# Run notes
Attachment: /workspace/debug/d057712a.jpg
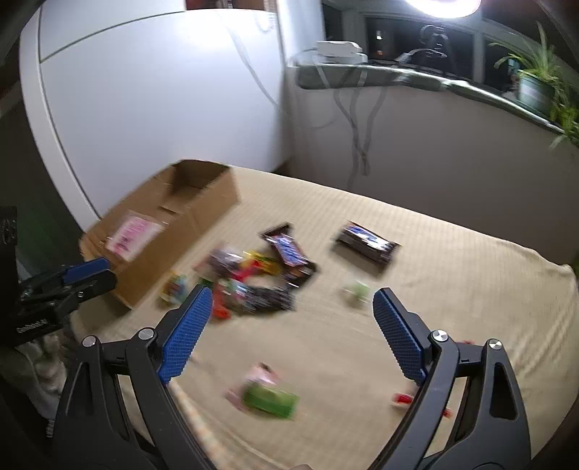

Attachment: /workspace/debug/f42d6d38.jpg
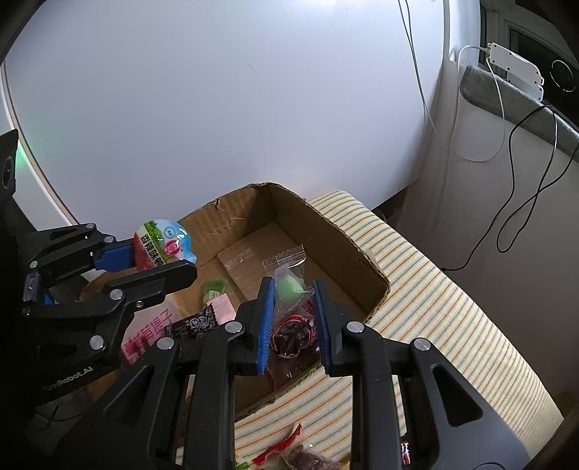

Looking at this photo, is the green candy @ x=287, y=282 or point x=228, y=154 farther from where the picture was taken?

Point x=228, y=154.

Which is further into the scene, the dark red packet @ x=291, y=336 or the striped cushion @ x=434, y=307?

The striped cushion.

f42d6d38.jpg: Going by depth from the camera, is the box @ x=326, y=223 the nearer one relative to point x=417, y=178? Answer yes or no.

Yes.

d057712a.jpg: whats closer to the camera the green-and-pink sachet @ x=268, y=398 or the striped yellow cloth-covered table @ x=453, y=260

The green-and-pink sachet.

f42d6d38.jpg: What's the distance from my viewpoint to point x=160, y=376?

Approximately 0.048 m.

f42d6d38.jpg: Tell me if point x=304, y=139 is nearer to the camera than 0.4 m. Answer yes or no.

Yes.

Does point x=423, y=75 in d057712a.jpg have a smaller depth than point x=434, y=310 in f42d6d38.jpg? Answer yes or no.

No.

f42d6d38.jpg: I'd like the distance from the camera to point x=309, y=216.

Approximately 0.196 m.

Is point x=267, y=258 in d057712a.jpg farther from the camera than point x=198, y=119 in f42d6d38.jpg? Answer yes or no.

Yes.

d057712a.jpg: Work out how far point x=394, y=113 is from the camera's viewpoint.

Approximately 0.474 m.

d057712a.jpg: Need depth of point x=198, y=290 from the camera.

Approximately 0.100 m.

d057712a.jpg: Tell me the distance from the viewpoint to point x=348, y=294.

Approximately 0.223 m.

